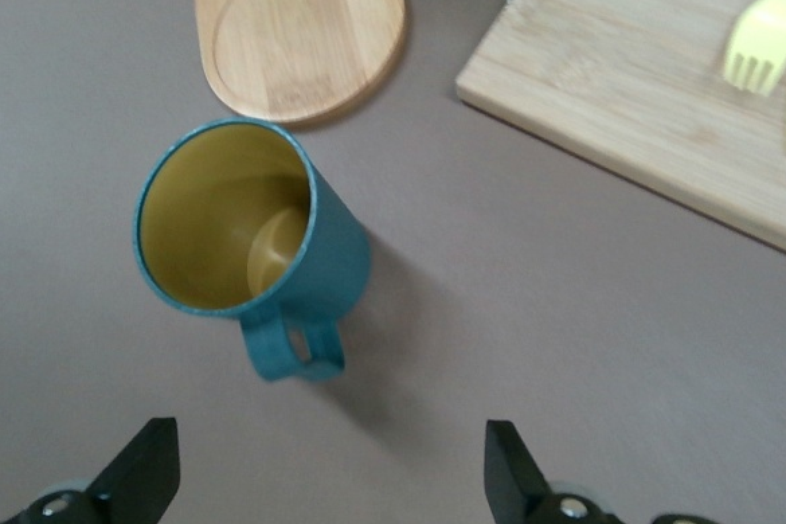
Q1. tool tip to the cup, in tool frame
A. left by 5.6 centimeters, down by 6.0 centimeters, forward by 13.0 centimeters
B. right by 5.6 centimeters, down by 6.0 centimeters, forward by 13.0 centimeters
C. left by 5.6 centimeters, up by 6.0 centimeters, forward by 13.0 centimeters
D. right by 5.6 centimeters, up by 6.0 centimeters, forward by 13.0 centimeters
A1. C

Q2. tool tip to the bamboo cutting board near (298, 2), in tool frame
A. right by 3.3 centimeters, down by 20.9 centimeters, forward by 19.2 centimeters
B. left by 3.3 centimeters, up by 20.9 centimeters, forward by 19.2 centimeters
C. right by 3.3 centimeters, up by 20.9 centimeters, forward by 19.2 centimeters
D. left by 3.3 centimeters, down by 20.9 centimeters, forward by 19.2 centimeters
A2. B

